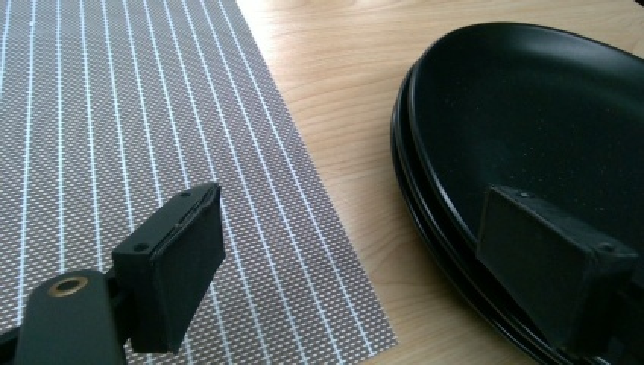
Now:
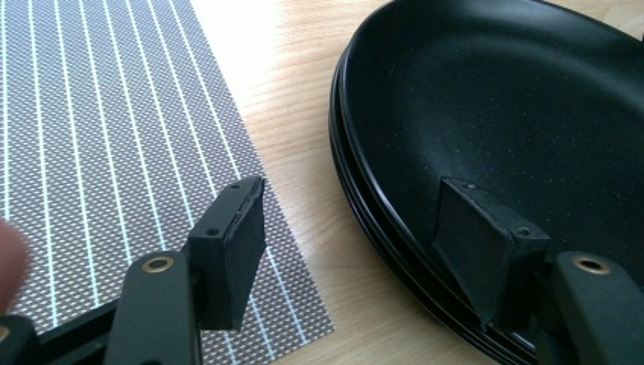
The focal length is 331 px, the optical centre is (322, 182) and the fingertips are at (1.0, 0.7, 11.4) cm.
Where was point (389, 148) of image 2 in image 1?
[452, 172]
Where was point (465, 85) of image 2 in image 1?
[513, 114]
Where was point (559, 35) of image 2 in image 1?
[600, 70]
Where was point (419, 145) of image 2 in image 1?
[478, 170]
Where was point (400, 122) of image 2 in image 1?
[458, 148]
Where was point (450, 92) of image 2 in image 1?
[500, 120]
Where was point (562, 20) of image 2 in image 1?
[604, 55]
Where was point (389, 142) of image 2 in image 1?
[451, 167]
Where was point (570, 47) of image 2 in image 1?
[610, 81]
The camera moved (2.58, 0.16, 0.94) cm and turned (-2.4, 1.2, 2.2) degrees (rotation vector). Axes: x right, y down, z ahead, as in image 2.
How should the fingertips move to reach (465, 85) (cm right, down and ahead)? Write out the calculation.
Match in image 1: (513, 114)
Lens distortion: small
With the camera's turn undone = (513, 114) rotated by (2.4, -1.2, -2.2) degrees = (503, 93)
Disparity in x = 503 − 465 = 38 px
Pixels from centre = 503 − 322 = 181 px
Depth = (focal length × move right − pixels from centre × move ahead) ÷ disparity = (331 × 2.58 − 181 × 0.94) ÷ 38 = (853.98 − 170.14) ÷ 38 = 683.84 ÷ 38 = 18.0 cm
Right of the camera = (x − centre x) × depth ÷ focal length = (465 − 322) × 18.0 ÷ 331 = 7.8 cm
Down from the camera = (y − centre y) × depth ÷ focal length = (85 − 182) × 18.0 ÷ 331 = -5.3 cm
Offset = (right, down, depth) − fingertips = (7.8, -5.3, 18.0) − (1.0, 0.7, 11.4) = (6.8, -6.0, 6.6) cm
Between the fingers? no
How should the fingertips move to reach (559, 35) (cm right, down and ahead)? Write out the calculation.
Match in image 1: (600, 70)
Lens distortion: small
With the camera's turn undone = (600, 70) rotated by (2.4, -1.2, -2.2) degrees = (588, 46)
Disparity in x = 588 − 559 = 29 px
Pixels from centre = 588 − 322 = 266 px
Depth = (focal length × move right − pixels from centre × move ahead) ÷ disparity = (331 × 2.58 − 266 × 0.94) ÷ 29 = (853.98 − 250.04) ÷ 29 = 603.94 ÷ 29 = 20.8 cm
Right of the camera ≈ 15.1 cm
Down from the camera ≈ -9.4 cm
Offset = (right, down, depth) − fingertips = (15.1, -9.4, 20.8) − (1.0, 0.7, 11.4) = (14.1, -10.1, 9.4) cm
Between the fingers? no
